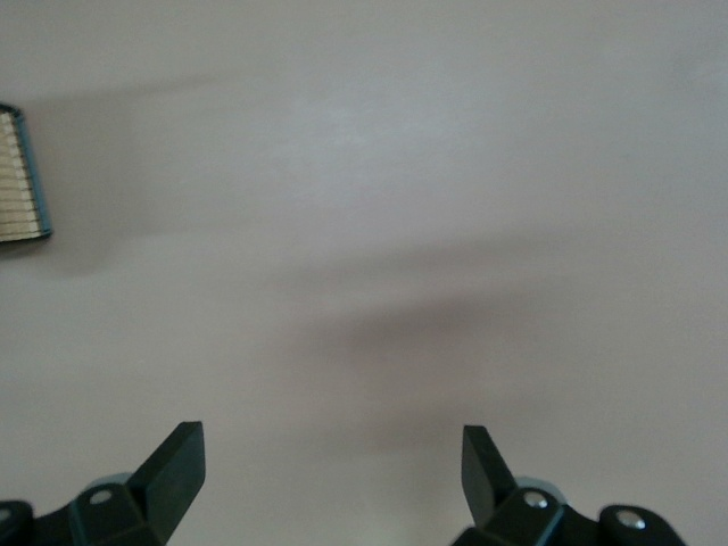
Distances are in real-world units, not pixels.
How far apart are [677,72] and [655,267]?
22.3 cm

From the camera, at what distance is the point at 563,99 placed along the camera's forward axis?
50.1 centimetres

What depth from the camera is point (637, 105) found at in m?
0.498

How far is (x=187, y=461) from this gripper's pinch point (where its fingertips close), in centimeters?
5.3

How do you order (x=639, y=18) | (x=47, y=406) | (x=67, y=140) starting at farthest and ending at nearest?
1. (x=47, y=406)
2. (x=67, y=140)
3. (x=639, y=18)

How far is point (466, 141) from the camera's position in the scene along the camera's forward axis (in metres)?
0.514

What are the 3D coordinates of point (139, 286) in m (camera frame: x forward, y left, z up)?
(0.565, 0.294, -0.015)

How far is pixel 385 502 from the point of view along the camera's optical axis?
605 mm

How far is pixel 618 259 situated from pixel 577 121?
173 millimetres

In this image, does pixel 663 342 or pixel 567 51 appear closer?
pixel 567 51

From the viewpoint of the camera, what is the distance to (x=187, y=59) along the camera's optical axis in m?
0.512

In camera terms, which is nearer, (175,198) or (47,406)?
(175,198)

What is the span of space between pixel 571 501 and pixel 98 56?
82.4 cm

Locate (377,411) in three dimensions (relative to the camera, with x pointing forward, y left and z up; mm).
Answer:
(581, -13, -180)

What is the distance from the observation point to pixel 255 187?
1.756 ft

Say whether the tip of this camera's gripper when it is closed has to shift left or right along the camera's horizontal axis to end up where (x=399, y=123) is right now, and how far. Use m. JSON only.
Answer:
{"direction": "right", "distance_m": 0.049}

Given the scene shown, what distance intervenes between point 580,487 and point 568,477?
23 mm

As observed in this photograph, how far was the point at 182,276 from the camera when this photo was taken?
0.560 metres

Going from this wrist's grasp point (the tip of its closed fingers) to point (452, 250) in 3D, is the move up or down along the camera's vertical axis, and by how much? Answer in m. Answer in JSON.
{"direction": "up", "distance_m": 0.089}

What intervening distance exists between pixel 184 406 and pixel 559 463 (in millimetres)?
508

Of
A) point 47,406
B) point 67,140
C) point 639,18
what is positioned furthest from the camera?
point 47,406

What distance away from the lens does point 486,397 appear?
570 mm

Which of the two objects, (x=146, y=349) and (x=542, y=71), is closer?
(x=542, y=71)

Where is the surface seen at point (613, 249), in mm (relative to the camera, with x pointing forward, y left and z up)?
(528, -298, 30)

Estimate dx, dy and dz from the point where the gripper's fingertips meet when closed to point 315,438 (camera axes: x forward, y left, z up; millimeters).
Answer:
(429, 58, -161)

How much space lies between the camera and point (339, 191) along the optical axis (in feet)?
1.744

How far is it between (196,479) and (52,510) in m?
0.687
